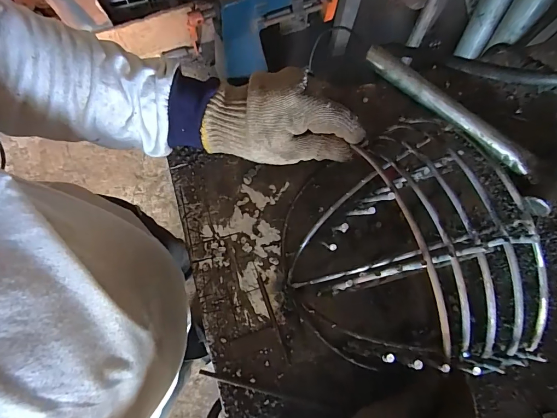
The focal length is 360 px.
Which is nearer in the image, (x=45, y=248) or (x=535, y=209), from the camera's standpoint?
(x=45, y=248)

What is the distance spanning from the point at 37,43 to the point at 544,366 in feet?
1.73

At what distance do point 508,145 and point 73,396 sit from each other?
43.1cm

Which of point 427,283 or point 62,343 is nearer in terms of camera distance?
point 62,343

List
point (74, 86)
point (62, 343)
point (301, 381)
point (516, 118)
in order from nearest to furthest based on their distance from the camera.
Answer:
point (62, 343), point (74, 86), point (301, 381), point (516, 118)

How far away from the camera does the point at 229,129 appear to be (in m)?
0.32

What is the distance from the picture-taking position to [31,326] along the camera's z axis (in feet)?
0.71

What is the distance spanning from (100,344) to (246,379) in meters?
0.15

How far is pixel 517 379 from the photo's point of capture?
0.35 metres

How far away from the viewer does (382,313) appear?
0.36 meters

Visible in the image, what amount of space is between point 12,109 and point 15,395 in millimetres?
207

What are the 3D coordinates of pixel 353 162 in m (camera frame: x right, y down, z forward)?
(0.079, -0.048, 0.372)

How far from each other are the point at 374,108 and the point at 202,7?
2.859ft

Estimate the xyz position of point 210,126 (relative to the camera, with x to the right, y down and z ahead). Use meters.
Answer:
(-0.060, -0.073, 0.314)

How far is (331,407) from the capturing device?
1.094ft

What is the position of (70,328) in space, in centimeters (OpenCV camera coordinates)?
(-13.4, 7.7, 22.9)

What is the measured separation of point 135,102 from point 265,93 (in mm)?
108

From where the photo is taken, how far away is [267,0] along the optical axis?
990mm

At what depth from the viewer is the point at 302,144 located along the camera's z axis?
0.32 m

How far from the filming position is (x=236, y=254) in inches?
14.10

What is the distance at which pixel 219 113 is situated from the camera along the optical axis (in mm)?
313

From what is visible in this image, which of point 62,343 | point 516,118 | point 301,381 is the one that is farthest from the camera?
point 516,118

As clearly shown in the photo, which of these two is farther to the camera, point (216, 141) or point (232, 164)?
point (232, 164)
